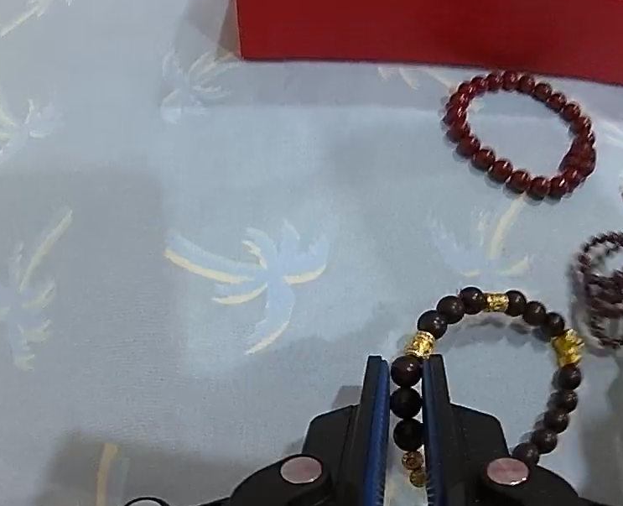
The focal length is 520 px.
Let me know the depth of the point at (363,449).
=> 0.087 meters
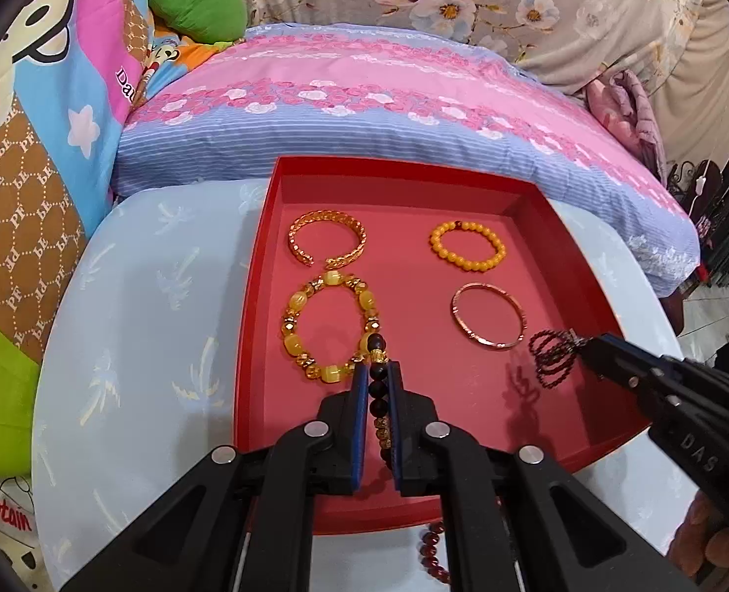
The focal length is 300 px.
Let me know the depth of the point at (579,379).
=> 0.188 meters
